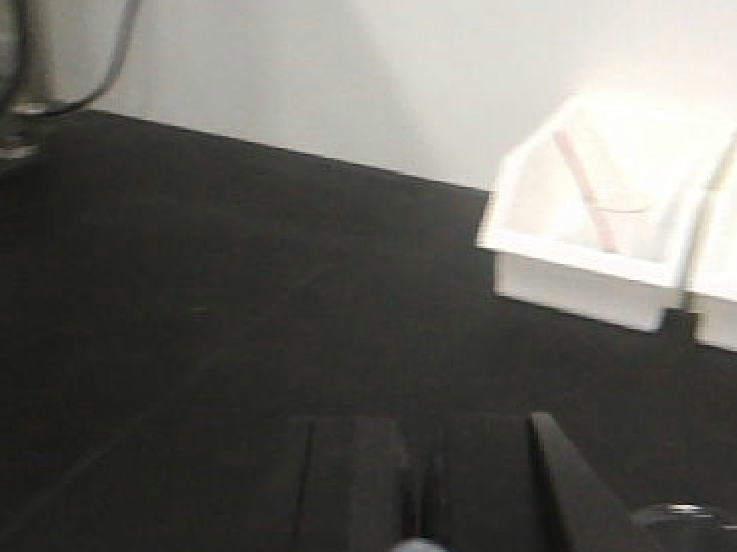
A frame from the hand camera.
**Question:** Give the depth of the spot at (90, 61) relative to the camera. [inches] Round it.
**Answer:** 45 inches

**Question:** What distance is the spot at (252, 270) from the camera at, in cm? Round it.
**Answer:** 83 centimetres

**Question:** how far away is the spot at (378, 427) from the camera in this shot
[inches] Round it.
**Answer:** 4 inches

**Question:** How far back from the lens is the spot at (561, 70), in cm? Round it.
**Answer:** 91 centimetres

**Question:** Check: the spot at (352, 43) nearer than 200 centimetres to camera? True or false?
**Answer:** True

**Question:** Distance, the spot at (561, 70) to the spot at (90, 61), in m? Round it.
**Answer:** 0.55 metres

